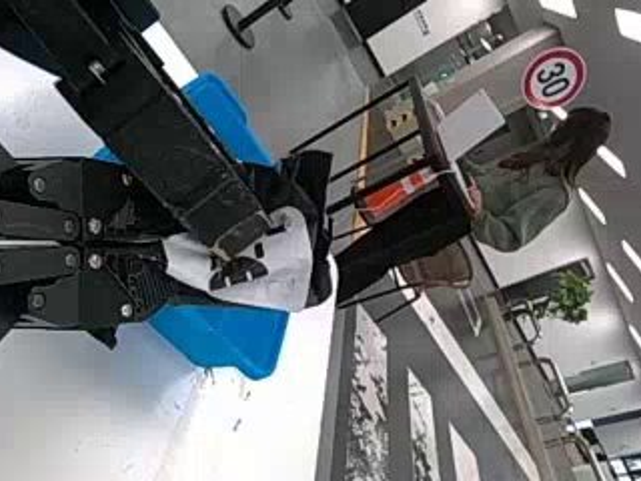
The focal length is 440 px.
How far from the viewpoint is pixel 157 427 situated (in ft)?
1.197

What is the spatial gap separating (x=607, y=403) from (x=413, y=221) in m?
6.719

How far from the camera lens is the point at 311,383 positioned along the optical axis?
59.5 centimetres

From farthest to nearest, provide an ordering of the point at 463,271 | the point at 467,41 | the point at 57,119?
the point at 467,41 > the point at 463,271 > the point at 57,119

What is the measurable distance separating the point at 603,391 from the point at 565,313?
1284 mm

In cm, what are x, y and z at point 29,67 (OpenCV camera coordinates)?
(-27.3, -16.2, 40.0)

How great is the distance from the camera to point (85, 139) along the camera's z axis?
0.424 m

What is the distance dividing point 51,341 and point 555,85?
3.752 m

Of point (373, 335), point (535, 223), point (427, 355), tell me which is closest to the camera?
point (535, 223)

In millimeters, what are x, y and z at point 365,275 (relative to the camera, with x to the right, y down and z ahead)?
(214, 168, 2082)

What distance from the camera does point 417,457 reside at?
2.713 meters

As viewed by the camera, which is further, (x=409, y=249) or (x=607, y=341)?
(x=607, y=341)

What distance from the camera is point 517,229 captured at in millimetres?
1820

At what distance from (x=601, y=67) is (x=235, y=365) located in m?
5.724

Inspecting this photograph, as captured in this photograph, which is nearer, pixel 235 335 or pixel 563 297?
pixel 235 335

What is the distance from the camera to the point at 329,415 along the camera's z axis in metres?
2.082

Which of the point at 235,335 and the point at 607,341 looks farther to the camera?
the point at 607,341

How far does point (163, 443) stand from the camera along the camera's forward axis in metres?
0.364

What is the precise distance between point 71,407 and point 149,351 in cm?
8.6

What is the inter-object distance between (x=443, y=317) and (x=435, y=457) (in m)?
2.127

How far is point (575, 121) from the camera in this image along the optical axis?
1.935 meters

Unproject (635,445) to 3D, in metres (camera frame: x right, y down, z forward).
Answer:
(4.661, 3.040, 6.425)

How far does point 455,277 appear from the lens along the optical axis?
259.4cm
